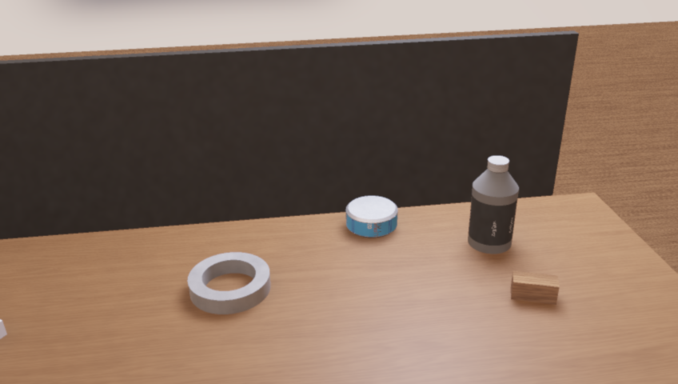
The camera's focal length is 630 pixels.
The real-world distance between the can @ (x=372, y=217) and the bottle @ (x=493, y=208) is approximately 191mm.
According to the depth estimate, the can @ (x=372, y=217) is 1001mm from the camera.
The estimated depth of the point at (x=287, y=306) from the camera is 863mm.
